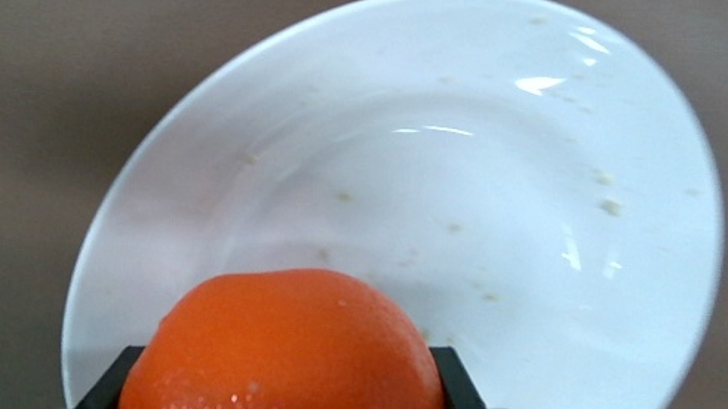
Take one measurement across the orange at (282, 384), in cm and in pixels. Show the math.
Physical size ≈ 6.7 cm
Edge pixels: (125, 384), (441, 384)
Size in the image = 441 − 125 = 316 px
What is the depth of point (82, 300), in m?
0.167
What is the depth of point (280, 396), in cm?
10.5
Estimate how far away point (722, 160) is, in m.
0.246
